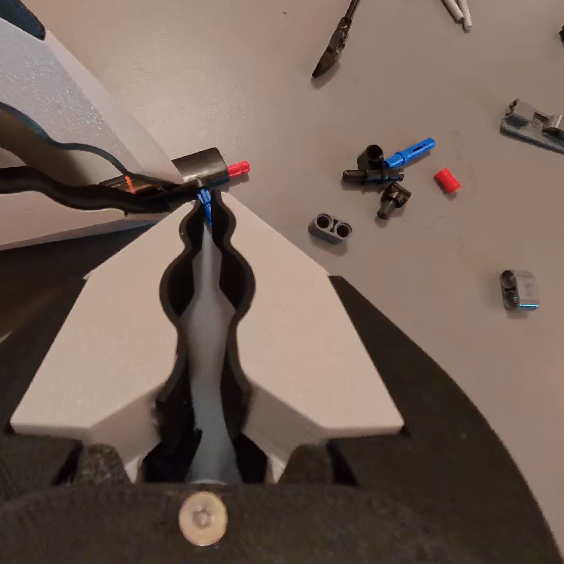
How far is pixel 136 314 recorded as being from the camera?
0.080 m

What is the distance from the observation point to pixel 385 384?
0.077m

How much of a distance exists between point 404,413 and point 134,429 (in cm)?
4.4

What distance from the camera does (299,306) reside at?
0.090 meters

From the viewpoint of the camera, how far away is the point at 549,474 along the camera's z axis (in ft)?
0.560

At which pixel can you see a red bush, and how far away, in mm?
(448, 179), 177 mm

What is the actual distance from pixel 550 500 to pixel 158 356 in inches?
6.20

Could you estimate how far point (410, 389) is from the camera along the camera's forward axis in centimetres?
7.8

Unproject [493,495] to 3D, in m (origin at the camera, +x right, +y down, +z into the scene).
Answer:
(0.027, 0.028, 0.066)

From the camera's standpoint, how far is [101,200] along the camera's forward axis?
0.117 meters

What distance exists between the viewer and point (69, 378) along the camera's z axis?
6.7 cm

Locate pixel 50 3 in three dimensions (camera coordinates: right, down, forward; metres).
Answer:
(-0.101, -0.121, 0.148)

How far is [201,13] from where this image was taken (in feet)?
0.543

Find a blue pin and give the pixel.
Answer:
(206,202)
